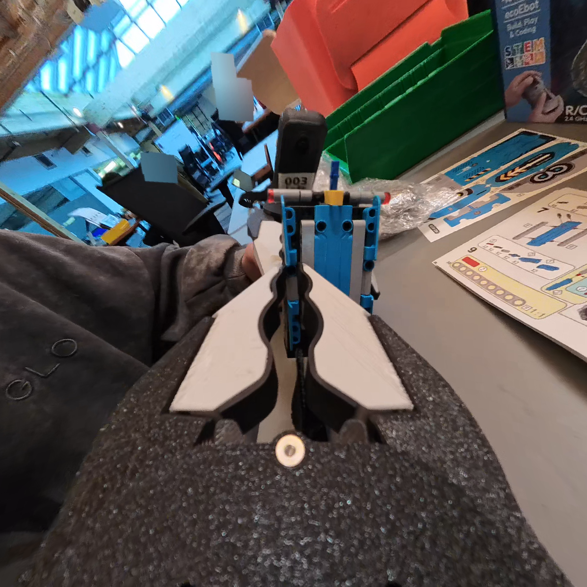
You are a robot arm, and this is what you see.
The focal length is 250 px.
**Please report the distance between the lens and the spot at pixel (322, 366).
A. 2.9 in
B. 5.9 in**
A.

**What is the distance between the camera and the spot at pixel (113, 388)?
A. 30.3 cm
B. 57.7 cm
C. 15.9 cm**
A.

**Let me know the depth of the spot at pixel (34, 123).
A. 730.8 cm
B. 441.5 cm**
B.

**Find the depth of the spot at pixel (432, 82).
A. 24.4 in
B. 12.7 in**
B.

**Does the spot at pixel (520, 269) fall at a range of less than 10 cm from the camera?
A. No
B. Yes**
A.

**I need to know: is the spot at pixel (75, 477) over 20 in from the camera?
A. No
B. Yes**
A.

